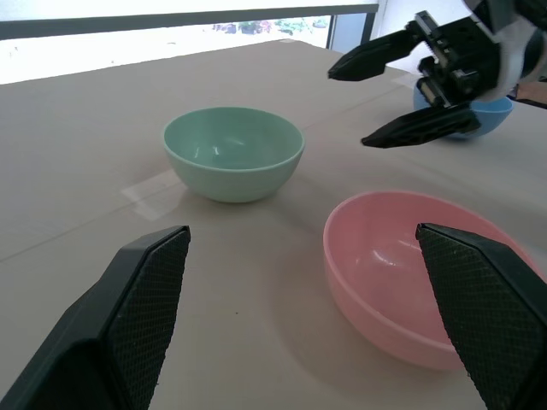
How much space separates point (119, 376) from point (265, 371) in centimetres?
15.9

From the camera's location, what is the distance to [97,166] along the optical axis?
369 millimetres

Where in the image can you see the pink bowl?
(409, 272)

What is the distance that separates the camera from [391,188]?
0.380m

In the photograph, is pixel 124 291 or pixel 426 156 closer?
pixel 124 291

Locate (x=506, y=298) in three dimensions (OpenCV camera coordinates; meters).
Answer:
(0.045, 0.018, 0.064)

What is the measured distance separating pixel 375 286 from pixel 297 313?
0.064 meters

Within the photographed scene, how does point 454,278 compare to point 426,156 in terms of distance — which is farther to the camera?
point 426,156

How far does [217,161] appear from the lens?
37.0cm

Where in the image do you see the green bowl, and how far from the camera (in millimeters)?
(232, 153), 375 millimeters

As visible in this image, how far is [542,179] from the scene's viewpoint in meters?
0.423

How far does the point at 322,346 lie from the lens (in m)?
0.215

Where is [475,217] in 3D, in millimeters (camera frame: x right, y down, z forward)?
(143, 8, 236)

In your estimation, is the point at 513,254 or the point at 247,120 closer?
the point at 513,254

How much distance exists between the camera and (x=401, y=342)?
0.541ft

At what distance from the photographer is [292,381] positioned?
19.8 cm

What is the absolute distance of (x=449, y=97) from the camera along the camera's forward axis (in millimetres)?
254

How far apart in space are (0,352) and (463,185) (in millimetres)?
454

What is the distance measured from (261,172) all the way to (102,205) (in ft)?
0.513
